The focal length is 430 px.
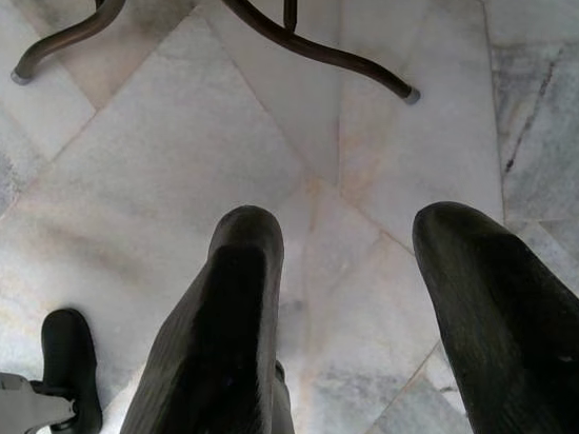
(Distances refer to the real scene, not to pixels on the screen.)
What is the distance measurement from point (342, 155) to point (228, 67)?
0.749 ft

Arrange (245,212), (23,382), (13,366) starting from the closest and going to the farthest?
(245,212), (23,382), (13,366)

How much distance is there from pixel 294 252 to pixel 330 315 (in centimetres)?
10.9

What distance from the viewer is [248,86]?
26.30 inches

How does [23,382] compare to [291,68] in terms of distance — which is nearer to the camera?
[23,382]

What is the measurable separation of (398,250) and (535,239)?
0.216 metres

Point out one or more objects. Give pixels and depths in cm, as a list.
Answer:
- marble floor [163,154]: 65.9 cm

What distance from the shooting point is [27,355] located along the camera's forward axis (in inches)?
24.83

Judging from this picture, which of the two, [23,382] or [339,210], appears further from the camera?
[339,210]

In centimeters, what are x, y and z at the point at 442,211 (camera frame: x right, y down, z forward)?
(3.5, -0.1, 9.7)

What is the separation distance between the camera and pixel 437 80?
675 millimetres

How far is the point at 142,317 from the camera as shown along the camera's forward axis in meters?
0.634

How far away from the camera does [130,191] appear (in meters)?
0.654

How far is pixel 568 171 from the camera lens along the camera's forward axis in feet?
2.177

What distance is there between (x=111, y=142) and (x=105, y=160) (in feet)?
0.096

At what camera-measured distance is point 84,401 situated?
58.6 centimetres

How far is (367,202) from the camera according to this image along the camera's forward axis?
654 millimetres

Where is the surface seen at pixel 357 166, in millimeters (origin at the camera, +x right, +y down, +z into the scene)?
(107, -78, 659)
